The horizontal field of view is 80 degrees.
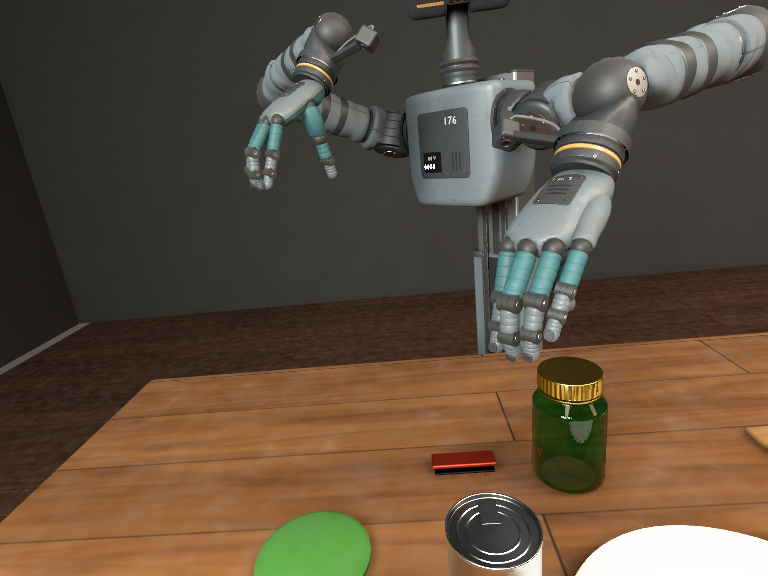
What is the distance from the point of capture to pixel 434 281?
349.5 cm

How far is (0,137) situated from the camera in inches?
123.24

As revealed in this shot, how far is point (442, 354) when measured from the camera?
2.50 m

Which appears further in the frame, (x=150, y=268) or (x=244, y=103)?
(x=150, y=268)

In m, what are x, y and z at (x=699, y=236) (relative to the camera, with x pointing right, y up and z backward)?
(2.304, 0.376, -3.319)

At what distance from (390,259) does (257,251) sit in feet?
3.34

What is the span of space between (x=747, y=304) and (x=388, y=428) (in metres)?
3.01

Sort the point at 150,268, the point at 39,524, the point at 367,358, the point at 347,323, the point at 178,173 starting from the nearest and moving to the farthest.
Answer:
1. the point at 39,524
2. the point at 367,358
3. the point at 347,323
4. the point at 178,173
5. the point at 150,268

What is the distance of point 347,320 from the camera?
3.15 meters

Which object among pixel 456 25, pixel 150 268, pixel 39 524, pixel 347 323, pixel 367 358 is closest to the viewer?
pixel 39 524

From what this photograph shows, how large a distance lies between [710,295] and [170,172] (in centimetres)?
377.5

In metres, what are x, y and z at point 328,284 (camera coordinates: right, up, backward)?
(-0.431, 0.027, -3.533)

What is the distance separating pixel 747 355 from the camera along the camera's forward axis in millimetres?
718

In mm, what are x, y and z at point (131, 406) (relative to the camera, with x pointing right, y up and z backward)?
(-426, -200, -767)

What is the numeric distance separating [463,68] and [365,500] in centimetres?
74.5

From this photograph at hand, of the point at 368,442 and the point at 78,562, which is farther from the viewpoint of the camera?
the point at 368,442

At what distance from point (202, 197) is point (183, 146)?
37.2cm

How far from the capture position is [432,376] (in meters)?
0.76

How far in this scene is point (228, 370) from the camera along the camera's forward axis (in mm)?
2587

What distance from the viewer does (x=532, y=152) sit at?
88.7 cm

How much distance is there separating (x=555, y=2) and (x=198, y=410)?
3.28m

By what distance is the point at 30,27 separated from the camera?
10.035 feet
